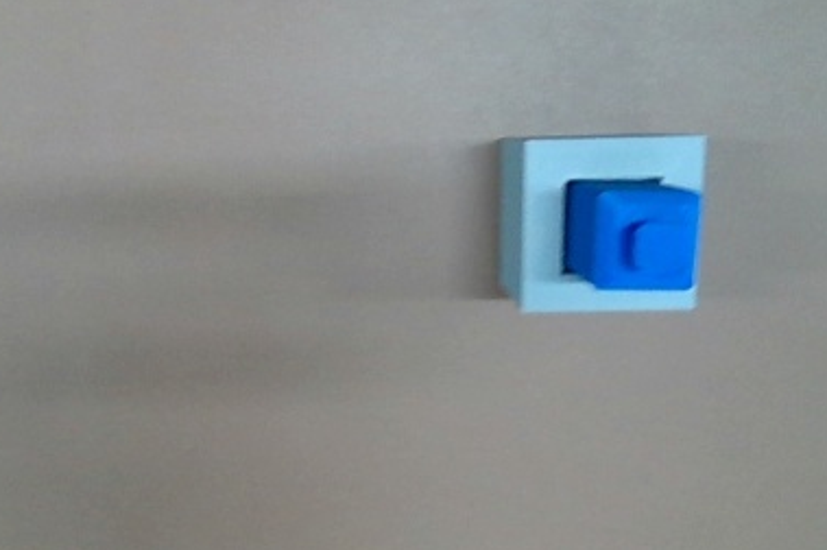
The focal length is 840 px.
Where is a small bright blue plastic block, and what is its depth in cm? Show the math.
Pixel: (633, 230)
Edge pixels: (632, 182), (632, 289)
Size in the image = 289 - 182 = 107 px
Physical size: about 5.0 cm
Depth = focal length * physical size / size in the image = 840 * 5.0 / 107 = 39.3 cm
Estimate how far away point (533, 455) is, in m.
0.545
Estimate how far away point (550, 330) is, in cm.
52.8
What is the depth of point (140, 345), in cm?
54.3
